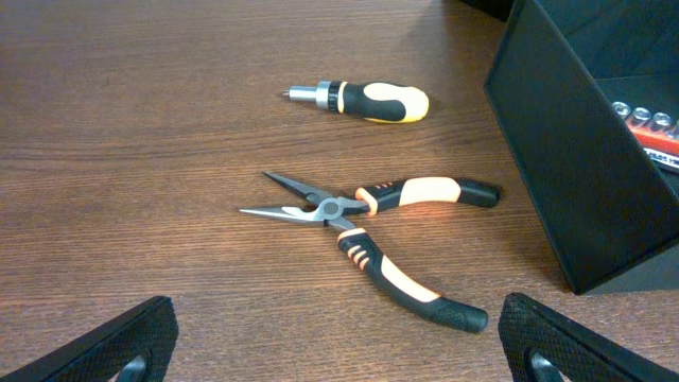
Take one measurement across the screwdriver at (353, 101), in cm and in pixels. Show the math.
Actual size ≈ 11.1 cm
Edge pixels: (291, 100), (427, 103)
Size in pixels = √((427 - 291)² + (103 - 100)²) = 136 px
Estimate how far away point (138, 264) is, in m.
0.215
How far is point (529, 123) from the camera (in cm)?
23.4
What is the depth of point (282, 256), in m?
0.216
